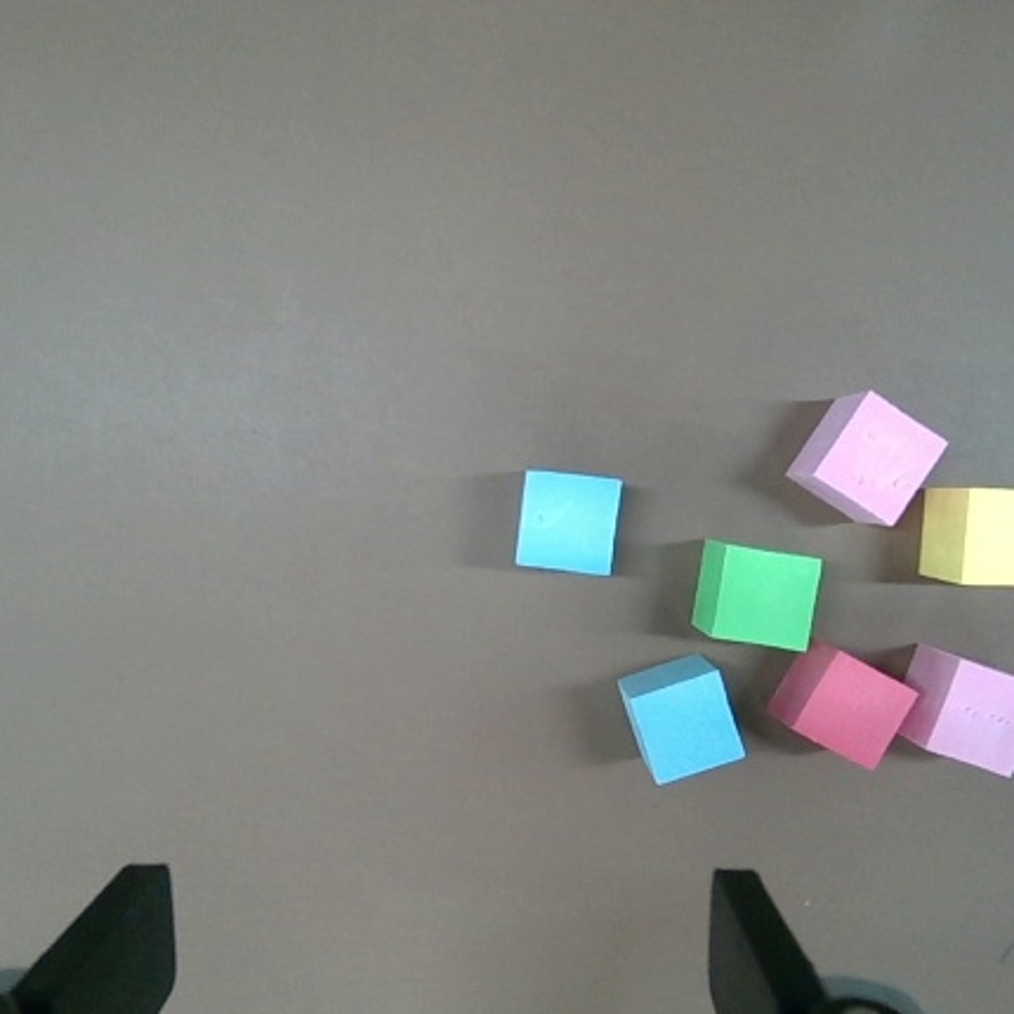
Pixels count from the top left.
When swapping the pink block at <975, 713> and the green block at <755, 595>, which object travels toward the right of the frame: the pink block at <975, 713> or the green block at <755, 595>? The green block
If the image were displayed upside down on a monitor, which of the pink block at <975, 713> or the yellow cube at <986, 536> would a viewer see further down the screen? The yellow cube
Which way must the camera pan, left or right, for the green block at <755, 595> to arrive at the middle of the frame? Right
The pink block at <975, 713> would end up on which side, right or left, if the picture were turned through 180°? Left
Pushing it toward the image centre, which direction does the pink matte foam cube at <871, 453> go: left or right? Left
